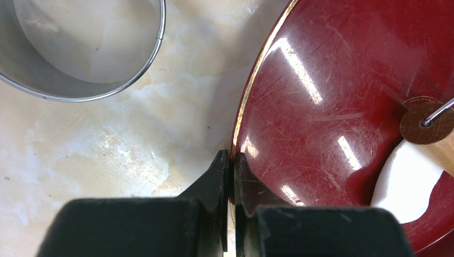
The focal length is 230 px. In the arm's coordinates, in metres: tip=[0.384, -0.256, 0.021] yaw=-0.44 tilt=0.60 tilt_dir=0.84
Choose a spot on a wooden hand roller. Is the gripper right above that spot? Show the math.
Wooden hand roller: at (428, 120)
Where the gripper would land: (230, 157)
Gap right in the image ≈ 0.129 m
Gap up in the image ≈ 0.023 m
Image right, in the arm's axes = (cos(yaw), sin(yaw)) = (cos(-0.44), sin(-0.44)) = (0.905, -0.426)
Image up, in the arm's axes = (-sin(yaw), cos(yaw)) = (0.426, 0.905)
Move = gap right × image right + gap up × image up = 0.129 × (0.905, -0.426) + 0.023 × (0.426, 0.905) = (0.127, -0.034) m
New position = tip + move = (0.384, -0.256) + (0.127, -0.034) = (0.511, -0.290) m
Distance to move = √(0.127² + (-0.034)²) = 0.131 m
Lined up (within 0.02 m)? 0.131 ≥ 0.02, so no
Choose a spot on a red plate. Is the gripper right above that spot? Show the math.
Red plate: at (355, 62)
Where the gripper would land: (230, 157)
Gap right in the image ≈ 0.081 m
Gap up in the image ≈ 0.059 m
Image right, in the arm's axes = (cos(yaw), sin(yaw)) = (cos(-0.44), sin(-0.44)) = (0.905, -0.426)
Image up, in the arm's axes = (-sin(yaw), cos(yaw)) = (0.426, 0.905)
Move = gap right × image right + gap up × image up = 0.081 × (0.905, -0.426) + 0.059 × (0.426, 0.905) = (0.098, 0.019) m
New position = tip + move = (0.384, -0.256) + (0.098, 0.019) = (0.482, -0.237) m
Distance to move = √(0.098² + 0.019²) = 0.100 m
Lined up (within 0.02 m)? 0.100 ≥ 0.02, so no
